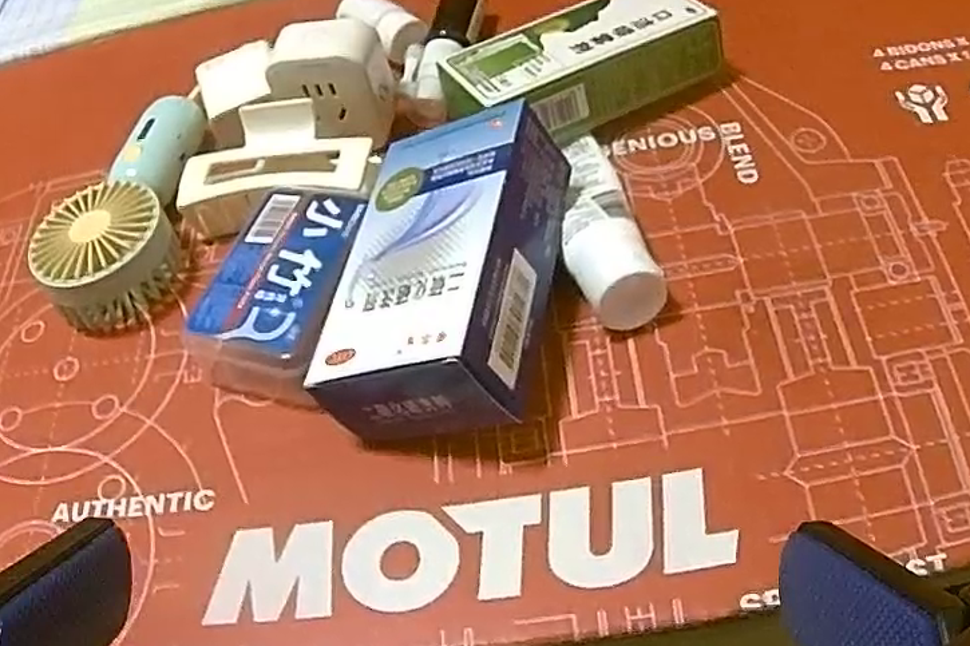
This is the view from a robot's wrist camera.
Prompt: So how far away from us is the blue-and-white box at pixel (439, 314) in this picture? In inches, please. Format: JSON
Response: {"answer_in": 12}

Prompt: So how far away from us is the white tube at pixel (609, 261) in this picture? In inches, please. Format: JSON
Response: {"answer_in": 14}

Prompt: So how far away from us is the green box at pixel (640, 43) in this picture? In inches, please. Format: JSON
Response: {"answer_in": 16}

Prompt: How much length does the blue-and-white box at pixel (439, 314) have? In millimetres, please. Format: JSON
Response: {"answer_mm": 125}

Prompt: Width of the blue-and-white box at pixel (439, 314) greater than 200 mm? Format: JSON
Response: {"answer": false}

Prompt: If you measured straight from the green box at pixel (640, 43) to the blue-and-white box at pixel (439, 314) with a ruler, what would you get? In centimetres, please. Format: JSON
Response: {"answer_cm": 17}

